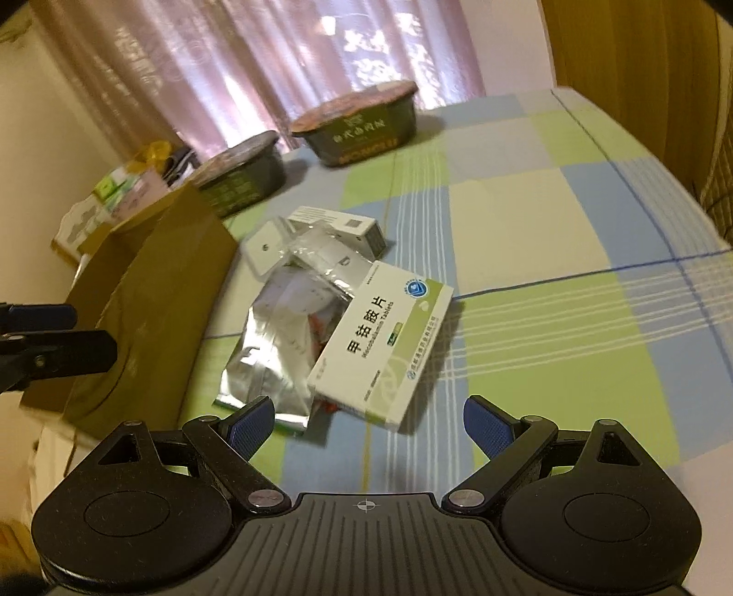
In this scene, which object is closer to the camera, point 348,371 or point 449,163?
point 348,371

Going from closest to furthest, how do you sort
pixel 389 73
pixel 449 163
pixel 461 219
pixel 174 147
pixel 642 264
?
pixel 642 264 → pixel 461 219 → pixel 449 163 → pixel 389 73 → pixel 174 147

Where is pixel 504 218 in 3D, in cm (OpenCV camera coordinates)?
(14.7, -10.0, 32.2)

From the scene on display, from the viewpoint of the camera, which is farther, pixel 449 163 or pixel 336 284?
pixel 449 163

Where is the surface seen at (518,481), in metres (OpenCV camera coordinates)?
(0.034, 0.036, 0.063)

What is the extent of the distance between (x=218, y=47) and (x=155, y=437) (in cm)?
158.7

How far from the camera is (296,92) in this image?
4.080 feet

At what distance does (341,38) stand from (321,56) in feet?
0.39

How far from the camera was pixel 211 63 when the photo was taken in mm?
1067

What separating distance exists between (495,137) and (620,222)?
23.6 cm

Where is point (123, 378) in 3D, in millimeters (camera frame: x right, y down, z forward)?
(-229, 60, 263)

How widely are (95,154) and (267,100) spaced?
1197 mm

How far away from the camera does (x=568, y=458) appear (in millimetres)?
76

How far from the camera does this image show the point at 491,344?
25.1 cm

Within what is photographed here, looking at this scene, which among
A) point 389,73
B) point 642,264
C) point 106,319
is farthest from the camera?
point 389,73

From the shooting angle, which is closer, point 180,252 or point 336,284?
point 336,284

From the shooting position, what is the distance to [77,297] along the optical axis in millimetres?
379

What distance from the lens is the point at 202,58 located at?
104.5 cm

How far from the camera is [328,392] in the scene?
231 mm

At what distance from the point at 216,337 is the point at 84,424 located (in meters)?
0.20

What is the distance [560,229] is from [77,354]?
377 mm

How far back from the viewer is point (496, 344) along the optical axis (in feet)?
0.82

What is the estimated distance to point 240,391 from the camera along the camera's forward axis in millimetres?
253
